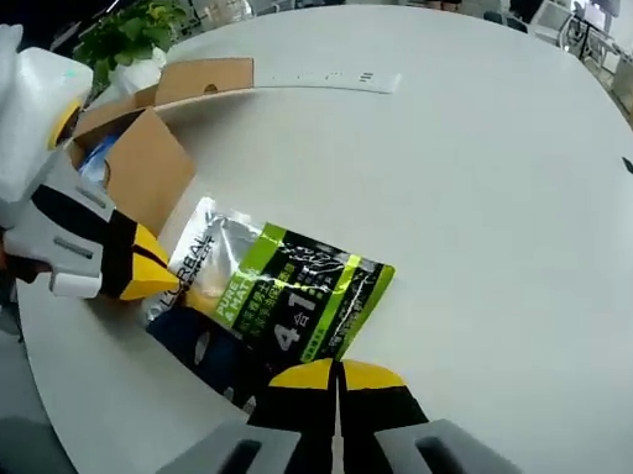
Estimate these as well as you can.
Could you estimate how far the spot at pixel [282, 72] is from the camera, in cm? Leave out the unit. 32.7
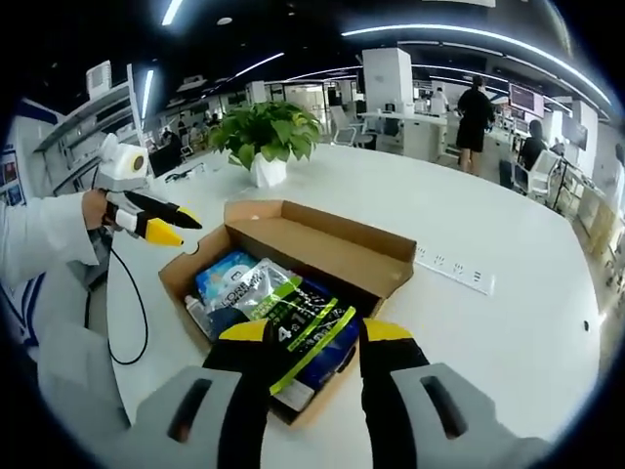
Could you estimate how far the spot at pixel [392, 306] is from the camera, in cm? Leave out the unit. 27.6
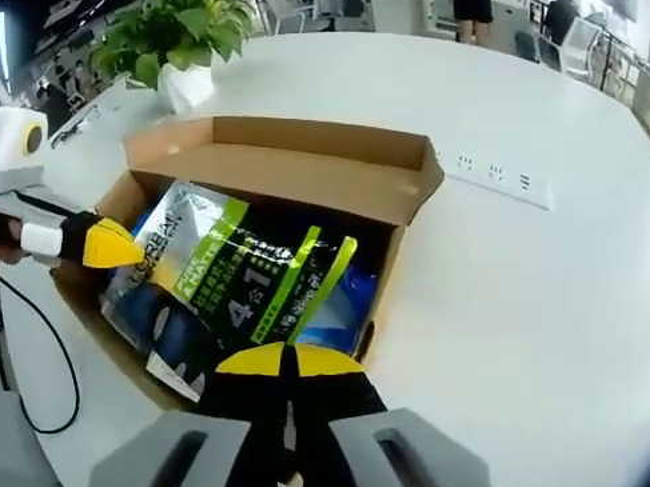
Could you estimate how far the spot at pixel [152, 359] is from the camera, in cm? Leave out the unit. 14.9
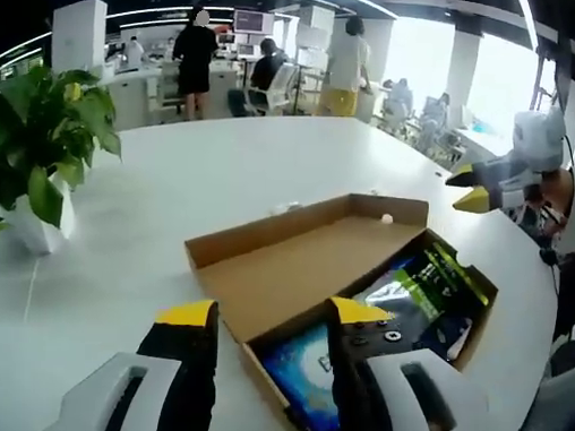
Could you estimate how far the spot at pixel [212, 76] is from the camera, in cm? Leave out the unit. 231.5
